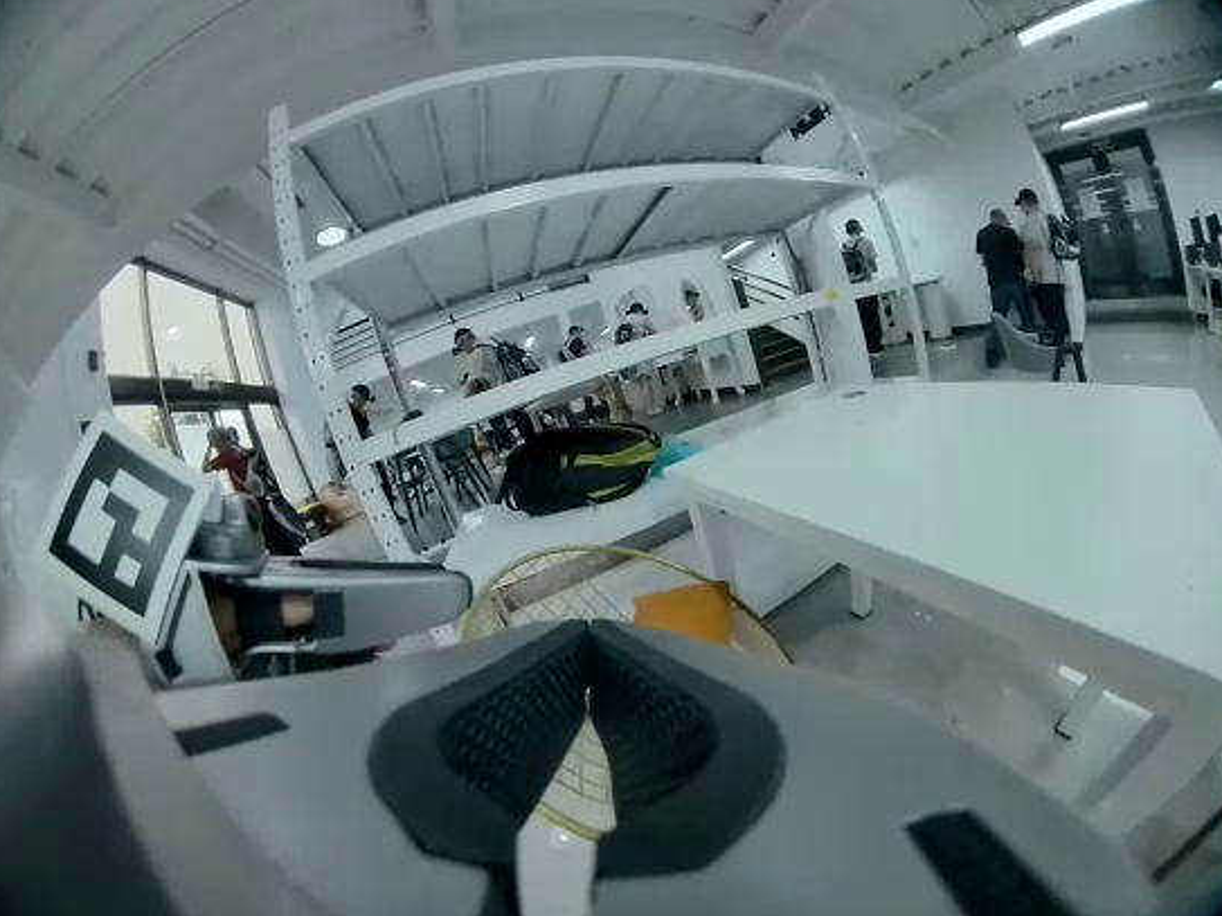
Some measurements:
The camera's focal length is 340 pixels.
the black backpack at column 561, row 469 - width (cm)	21
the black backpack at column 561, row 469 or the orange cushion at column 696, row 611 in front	orange cushion
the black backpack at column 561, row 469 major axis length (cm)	42
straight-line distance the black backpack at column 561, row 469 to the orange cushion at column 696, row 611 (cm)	50
